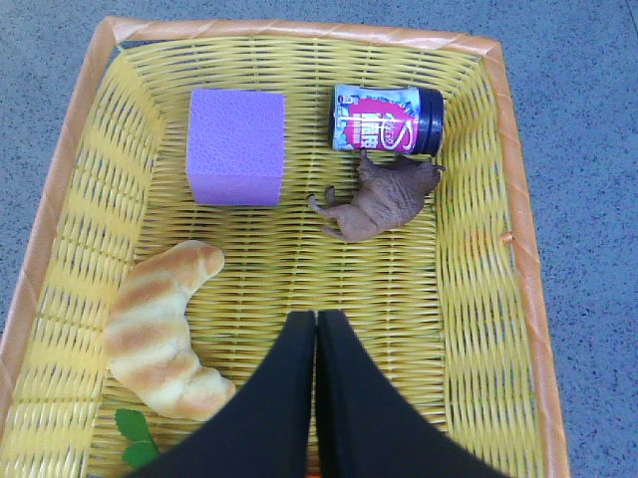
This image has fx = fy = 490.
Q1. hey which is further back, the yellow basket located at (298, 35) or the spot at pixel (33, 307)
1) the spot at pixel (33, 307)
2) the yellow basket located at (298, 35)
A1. 2) the yellow basket located at (298, 35)

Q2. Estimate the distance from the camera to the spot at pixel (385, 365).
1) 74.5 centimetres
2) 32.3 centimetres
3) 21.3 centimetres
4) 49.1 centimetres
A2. 2) 32.3 centimetres

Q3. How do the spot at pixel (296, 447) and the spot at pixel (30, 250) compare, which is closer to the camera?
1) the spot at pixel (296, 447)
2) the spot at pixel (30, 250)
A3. 1) the spot at pixel (296, 447)

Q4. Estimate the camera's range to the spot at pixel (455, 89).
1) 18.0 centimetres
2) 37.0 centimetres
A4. 2) 37.0 centimetres

